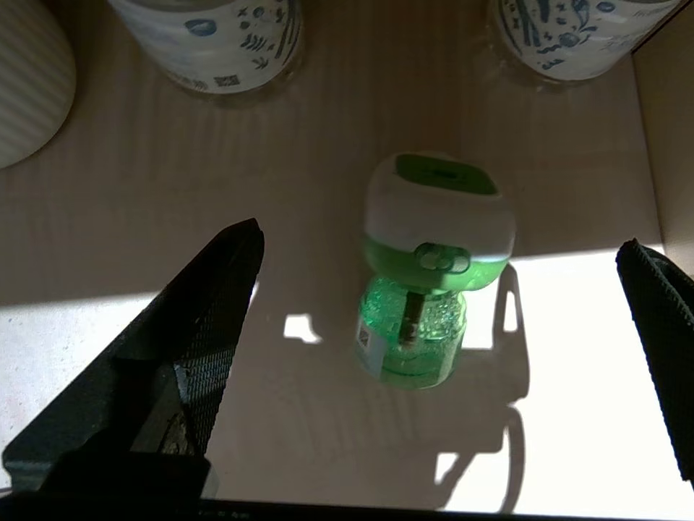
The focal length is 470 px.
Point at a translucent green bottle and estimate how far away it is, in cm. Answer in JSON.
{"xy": [413, 323], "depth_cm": 17.7}
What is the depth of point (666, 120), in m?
0.232
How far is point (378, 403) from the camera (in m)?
0.227
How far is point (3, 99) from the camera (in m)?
0.174
